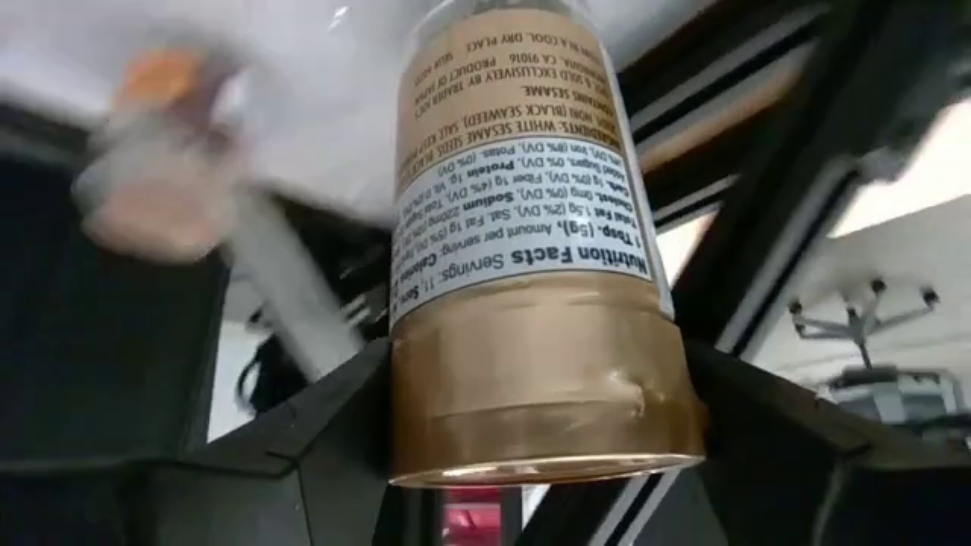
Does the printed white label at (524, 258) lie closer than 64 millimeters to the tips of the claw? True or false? true
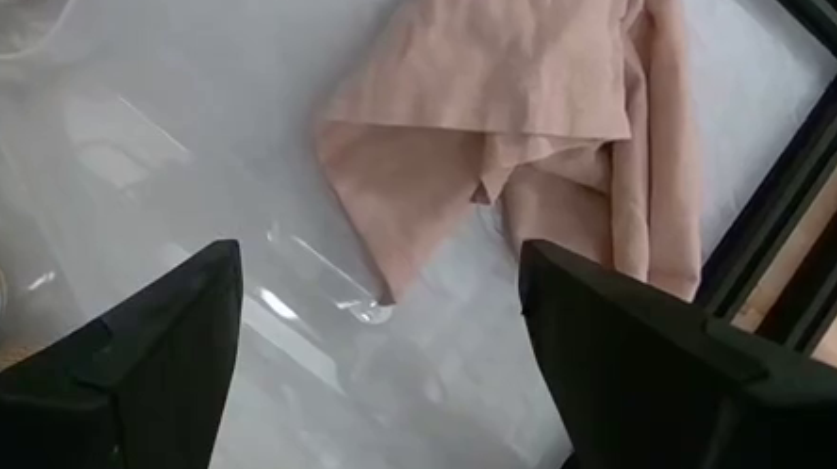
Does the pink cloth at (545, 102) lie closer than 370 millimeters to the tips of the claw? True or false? true
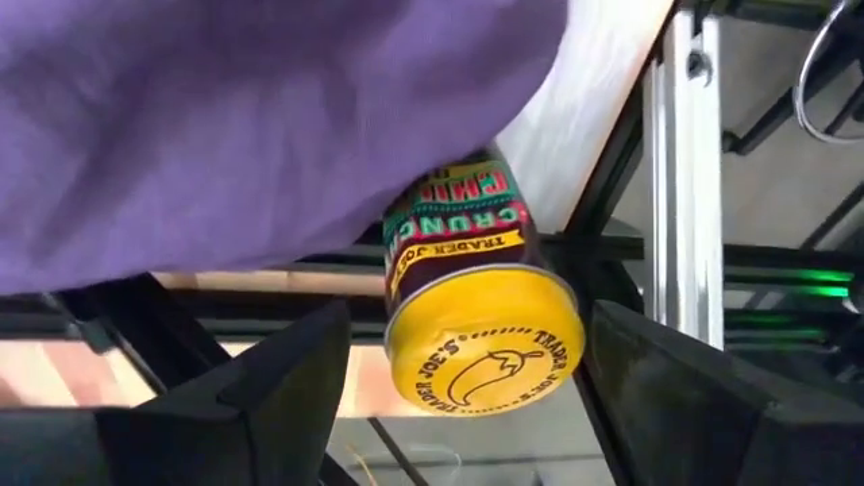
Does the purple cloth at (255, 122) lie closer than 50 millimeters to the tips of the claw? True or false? false
